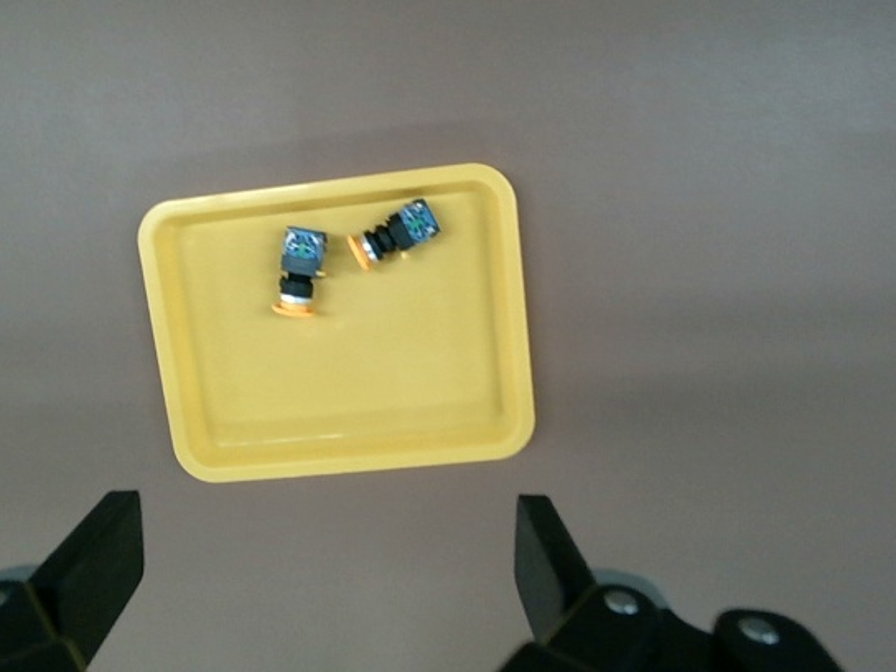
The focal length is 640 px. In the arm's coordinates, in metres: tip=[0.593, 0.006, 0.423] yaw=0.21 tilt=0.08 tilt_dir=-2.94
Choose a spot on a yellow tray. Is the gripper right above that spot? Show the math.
Yellow tray: at (409, 368)
Spot straight below the gripper: (400, 290)
Error right in the picture: about 0.007 m
Error up in the picture: about -0.073 m
Picture right, in the arm's axes = (cos(yaw), sin(yaw)) = (cos(0.21), sin(0.21)) = (0.978, 0.208)
Picture up, in the arm's axes = (-sin(yaw), cos(yaw)) = (-0.208, 0.978)
Move = error right * picture right + error up * picture up = 0.007 * (0.978, 0.208) + (-0.073) * (-0.208, 0.978) = (0.022, -0.070) m
Target = tip + move = (0.593, 0.006) + (0.022, -0.070) = (0.615, -0.064) m
Distance to move = sqrt(0.022^2 + (-0.070)^2) = 0.073 m
Lined up (within 0.02 m)? 0.073 >= 0.02, so no
